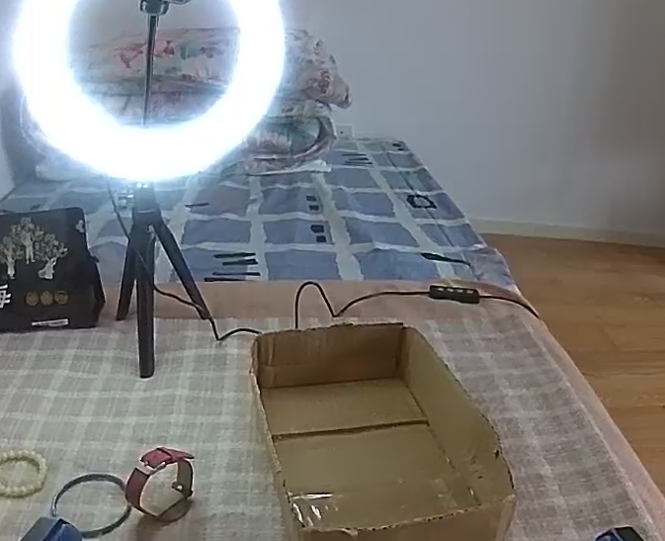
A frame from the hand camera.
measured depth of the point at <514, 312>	80.7 cm
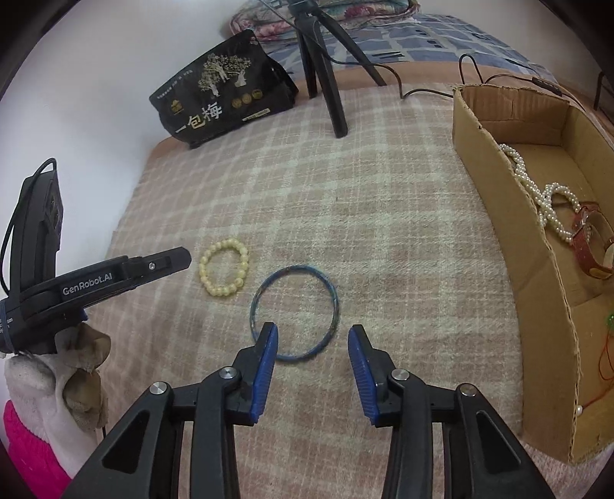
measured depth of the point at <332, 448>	11.9 cm
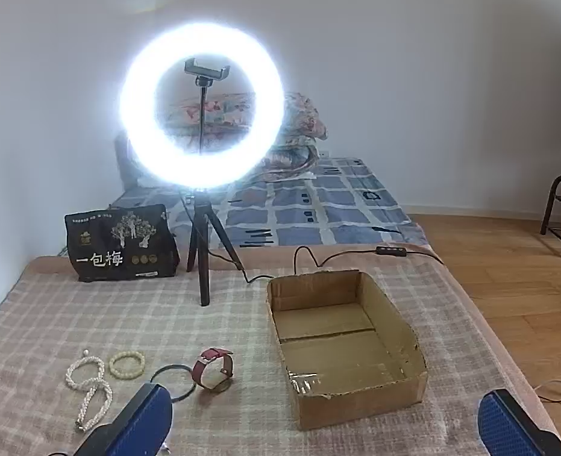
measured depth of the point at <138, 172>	140.0 cm
